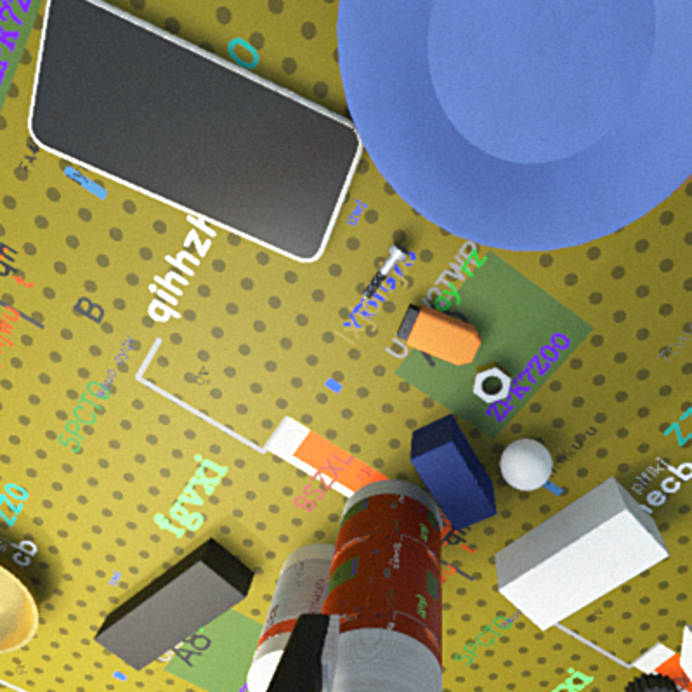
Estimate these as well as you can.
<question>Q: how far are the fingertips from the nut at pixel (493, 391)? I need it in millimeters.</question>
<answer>222 mm.</answer>
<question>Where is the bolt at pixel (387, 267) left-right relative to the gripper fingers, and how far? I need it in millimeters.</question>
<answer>Left: 36 mm.</answer>
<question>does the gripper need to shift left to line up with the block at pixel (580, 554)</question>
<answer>No.</answer>
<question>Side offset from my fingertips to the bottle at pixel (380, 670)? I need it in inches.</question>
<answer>Left: 1.5 in.</answer>
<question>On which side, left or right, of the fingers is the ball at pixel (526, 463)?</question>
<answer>Right.</answer>
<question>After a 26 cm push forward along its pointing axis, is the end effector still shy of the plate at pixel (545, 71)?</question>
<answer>No.</answer>
